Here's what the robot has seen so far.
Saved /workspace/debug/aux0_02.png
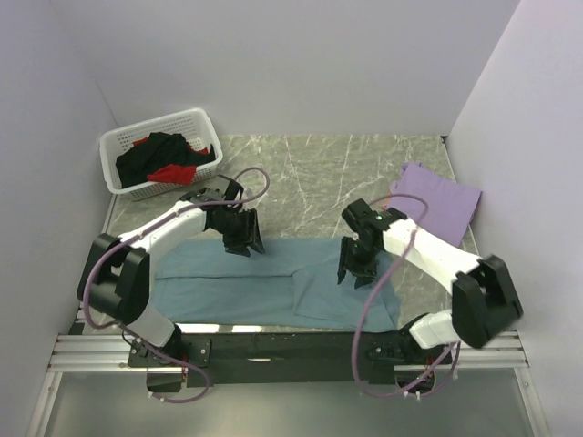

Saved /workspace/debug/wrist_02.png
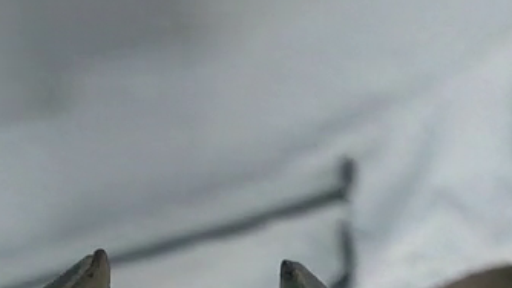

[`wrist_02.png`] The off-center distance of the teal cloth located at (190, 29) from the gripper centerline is 4 millimetres left.
